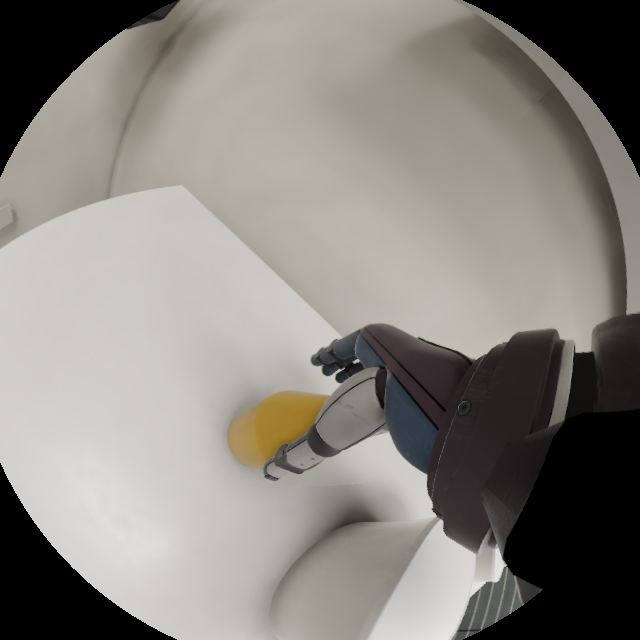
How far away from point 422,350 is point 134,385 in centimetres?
22.7

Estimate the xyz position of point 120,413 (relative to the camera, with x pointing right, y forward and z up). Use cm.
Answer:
(-17.7, 11.4, -8.3)

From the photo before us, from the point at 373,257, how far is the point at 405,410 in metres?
0.499

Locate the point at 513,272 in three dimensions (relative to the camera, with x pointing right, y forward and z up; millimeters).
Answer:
(518, 386, 127)

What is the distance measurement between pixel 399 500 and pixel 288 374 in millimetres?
302

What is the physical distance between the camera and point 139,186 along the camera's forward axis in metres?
0.566

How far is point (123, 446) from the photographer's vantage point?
10.0 cm

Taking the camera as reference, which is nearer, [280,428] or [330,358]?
[280,428]

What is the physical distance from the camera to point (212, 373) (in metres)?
0.204

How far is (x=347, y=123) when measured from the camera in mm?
339

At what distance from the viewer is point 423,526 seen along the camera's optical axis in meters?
0.115

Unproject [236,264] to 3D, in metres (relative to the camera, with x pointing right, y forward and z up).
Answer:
(-0.137, 0.320, 0.091)

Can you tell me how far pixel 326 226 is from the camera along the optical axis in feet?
1.635

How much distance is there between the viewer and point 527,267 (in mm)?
361

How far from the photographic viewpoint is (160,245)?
23.1 centimetres

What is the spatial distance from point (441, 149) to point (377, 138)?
15.0 cm

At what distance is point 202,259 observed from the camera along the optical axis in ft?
0.903

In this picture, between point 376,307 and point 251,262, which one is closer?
point 251,262

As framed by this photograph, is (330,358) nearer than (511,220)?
Yes

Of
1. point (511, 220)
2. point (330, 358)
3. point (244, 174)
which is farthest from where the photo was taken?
point (244, 174)

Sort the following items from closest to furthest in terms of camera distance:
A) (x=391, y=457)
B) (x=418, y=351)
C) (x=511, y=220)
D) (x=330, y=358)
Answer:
1. (x=418, y=351)
2. (x=330, y=358)
3. (x=391, y=457)
4. (x=511, y=220)

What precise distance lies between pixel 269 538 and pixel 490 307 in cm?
67.7

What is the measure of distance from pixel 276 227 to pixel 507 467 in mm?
607
